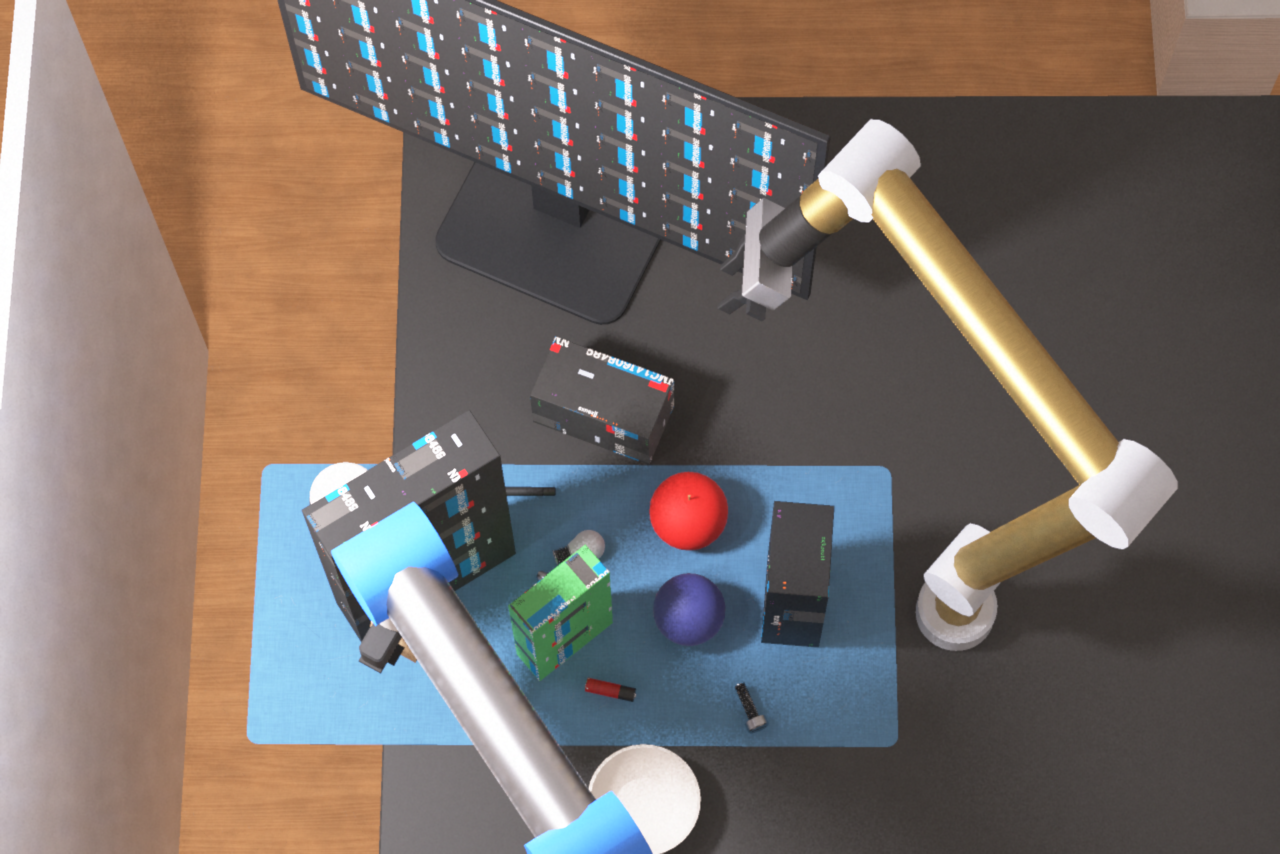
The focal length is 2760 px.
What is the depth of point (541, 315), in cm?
292.1
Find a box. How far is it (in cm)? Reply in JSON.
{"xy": [445, 493], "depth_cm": 255.2}
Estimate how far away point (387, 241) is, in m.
3.783
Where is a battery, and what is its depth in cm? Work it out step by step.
Location: (610, 689)
Edge pixels: (586, 684), (635, 695)
Size in the image = √((635 - 586)² + (695 - 684)²) = 50 px
Actual size ≈ 5.0 cm
Depth = focal length · actual size / size in the image = 2760 · 5.0 / 50 = 276.0 cm
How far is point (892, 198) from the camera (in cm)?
235.8
